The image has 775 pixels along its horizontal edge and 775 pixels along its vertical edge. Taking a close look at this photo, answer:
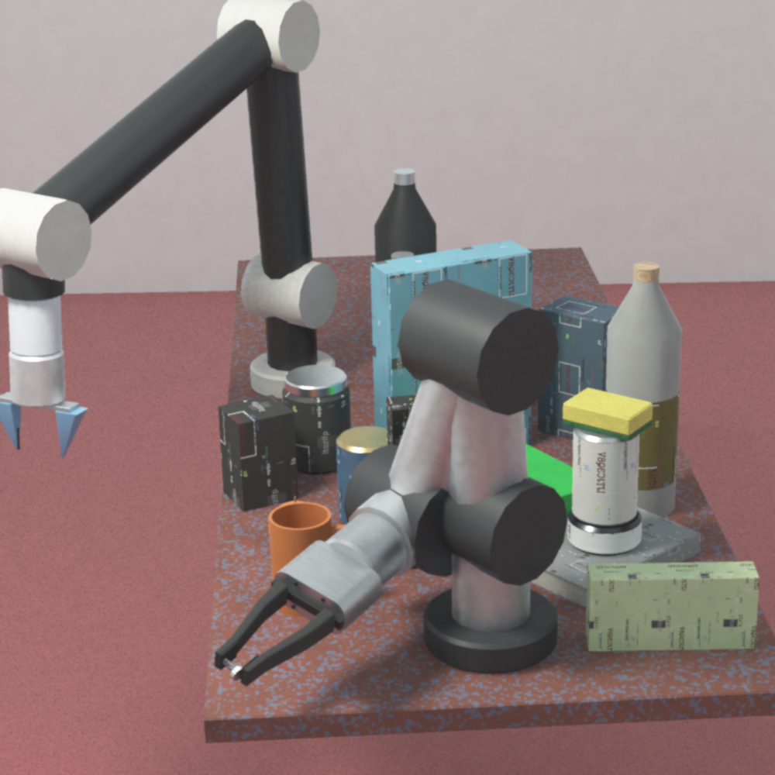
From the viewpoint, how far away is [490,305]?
1762 millimetres

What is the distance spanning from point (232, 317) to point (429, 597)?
290.4 cm

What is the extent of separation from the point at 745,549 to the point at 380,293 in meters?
1.54

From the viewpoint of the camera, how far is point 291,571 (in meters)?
1.80

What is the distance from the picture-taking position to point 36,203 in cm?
208.3

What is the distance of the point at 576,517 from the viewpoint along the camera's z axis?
6.839 feet

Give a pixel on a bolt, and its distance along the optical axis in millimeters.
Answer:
[235, 670], 1710 millimeters

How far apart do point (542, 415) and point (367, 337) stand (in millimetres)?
448

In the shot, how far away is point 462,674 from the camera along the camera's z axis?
1.89 meters

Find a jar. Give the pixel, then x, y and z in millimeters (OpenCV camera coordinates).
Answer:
(318,415), at (-88, 35, 2313)

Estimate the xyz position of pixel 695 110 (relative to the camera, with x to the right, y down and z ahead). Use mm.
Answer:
(827, -743, 4869)

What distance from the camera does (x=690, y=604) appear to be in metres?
1.90

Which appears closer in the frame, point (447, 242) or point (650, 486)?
point (650, 486)

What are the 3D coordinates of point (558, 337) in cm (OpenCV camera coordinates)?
(22.5, -6.6, 239.4)

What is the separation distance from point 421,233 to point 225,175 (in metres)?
2.49

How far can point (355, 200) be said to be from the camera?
4974mm

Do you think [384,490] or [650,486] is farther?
[650,486]

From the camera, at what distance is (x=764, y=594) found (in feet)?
11.14

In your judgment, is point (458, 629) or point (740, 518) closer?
point (458, 629)
